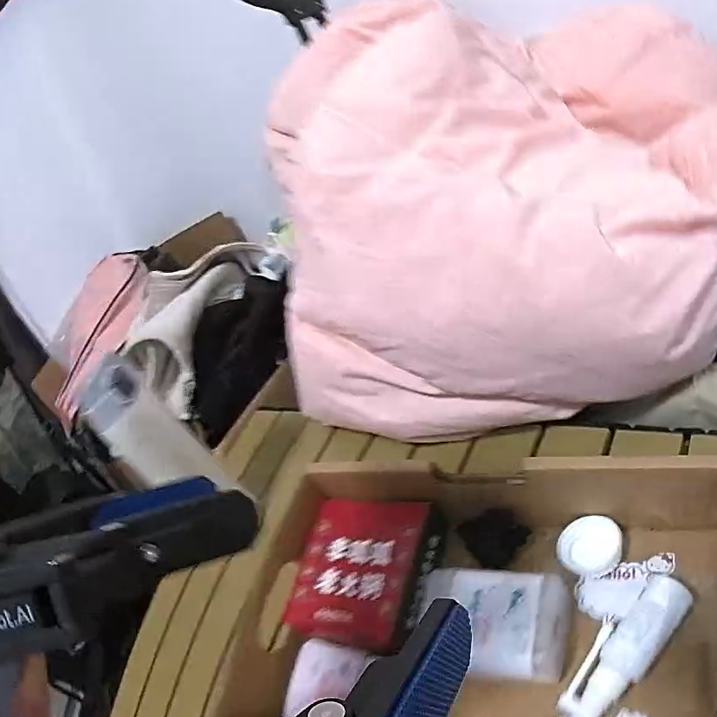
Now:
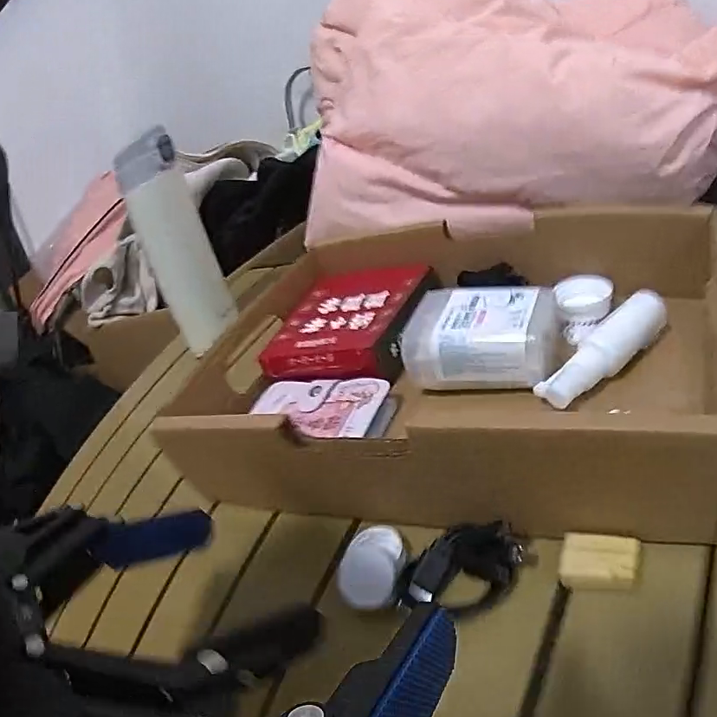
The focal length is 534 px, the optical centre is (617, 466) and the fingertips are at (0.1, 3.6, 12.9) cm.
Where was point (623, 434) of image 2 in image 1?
out of view
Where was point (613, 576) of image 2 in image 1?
out of view
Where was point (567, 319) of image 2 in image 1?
[577, 576]
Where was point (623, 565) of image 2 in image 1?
out of view
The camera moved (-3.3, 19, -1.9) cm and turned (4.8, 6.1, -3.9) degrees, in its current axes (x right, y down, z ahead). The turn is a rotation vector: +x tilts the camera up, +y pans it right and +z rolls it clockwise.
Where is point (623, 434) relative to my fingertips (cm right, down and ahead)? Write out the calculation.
Match in image 1: out of view, so can't triangulate
Depth ≈ 17.9 cm
Right of the camera = (x − centre x) × depth / focal length = (623 − 617) × 17.9 / 534 = 0.2 cm
Down from the camera = (y − centre y) × depth / focal length = (434 − 466) × 17.9 / 534 = -1.1 cm
From the fingertips = (right, down, depth) − fingertips = (0.2, -1.1, 17.9) − (0.1, 3.6, 12.9) = (0.1, -4.7, 5.0) cm
Between the fingers? no
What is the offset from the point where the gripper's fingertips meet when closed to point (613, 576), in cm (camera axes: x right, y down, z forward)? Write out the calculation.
Match in image 1: out of view, so can't triangulate
Depth ≈ 21.2 cm
Right of the camera = (x − centre x) × depth / focal length = (613 − 617) × 21.2 / 534 = -0.2 cm
Down from the camera = (y − centre y) × depth / focal length = (576 − 466) × 21.2 / 534 = 4.4 cm
From the fingertips = (right, down, depth) − fingertips = (-0.2, 4.4, 21.2) − (0.1, 3.6, 12.9) = (-0.3, 0.8, 8.3) cm
Between the fingers? no
